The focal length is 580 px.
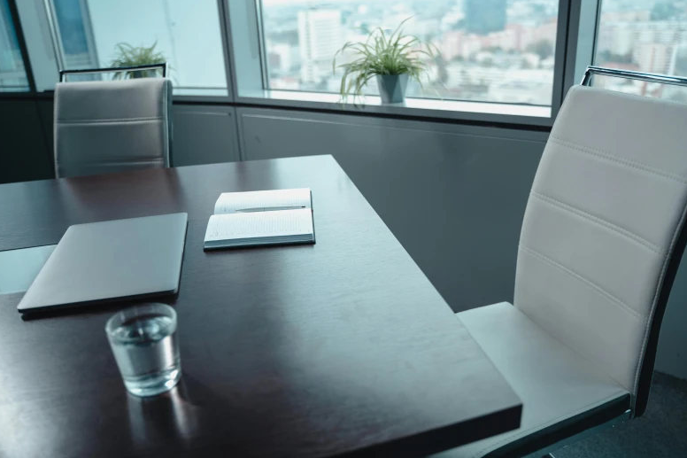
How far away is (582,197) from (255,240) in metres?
0.63

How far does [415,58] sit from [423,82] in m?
0.10

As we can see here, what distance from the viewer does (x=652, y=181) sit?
974 millimetres

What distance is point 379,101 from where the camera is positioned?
2.24 metres

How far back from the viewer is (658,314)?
98 centimetres

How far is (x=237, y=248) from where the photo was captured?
109 centimetres

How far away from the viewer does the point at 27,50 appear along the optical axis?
300 cm

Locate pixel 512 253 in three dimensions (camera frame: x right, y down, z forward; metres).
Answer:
(0.59, 0.09, 2.02)

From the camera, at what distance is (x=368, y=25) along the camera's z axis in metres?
2.32

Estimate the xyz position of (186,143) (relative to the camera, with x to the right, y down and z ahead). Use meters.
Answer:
(-0.74, -0.40, 2.75)

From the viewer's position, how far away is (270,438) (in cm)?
61

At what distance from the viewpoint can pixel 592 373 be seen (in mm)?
1081

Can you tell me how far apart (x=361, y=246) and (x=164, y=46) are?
223 centimetres

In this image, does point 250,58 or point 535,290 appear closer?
point 535,290

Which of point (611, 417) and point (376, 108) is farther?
point (376, 108)

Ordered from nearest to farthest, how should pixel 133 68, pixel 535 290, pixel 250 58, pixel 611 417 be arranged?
pixel 611 417 < pixel 535 290 < pixel 133 68 < pixel 250 58

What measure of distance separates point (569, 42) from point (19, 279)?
1.59m

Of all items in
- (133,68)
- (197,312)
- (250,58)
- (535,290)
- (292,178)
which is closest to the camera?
(197,312)

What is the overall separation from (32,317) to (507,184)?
59.3 inches

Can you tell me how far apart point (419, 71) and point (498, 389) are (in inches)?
66.9

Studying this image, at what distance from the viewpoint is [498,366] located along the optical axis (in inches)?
43.6

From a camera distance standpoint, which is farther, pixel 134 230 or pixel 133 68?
pixel 133 68

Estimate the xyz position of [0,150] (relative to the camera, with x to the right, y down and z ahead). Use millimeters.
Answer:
(-1876, -431, 3188)
